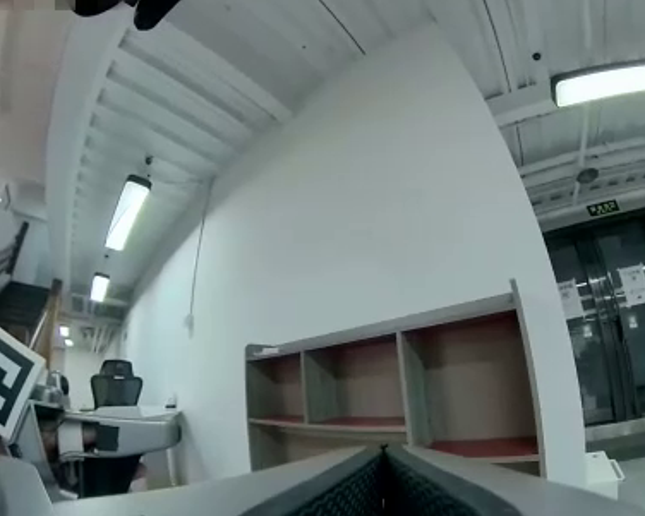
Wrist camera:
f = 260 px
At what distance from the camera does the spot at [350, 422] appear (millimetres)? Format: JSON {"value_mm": 551}
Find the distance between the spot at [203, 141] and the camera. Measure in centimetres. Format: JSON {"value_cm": 203.7}
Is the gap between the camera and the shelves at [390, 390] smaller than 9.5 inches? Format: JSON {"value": false}
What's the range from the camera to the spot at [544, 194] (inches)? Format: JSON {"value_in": 85.9}
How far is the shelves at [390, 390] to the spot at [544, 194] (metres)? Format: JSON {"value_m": 2.894}
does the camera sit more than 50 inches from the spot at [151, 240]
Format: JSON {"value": true}
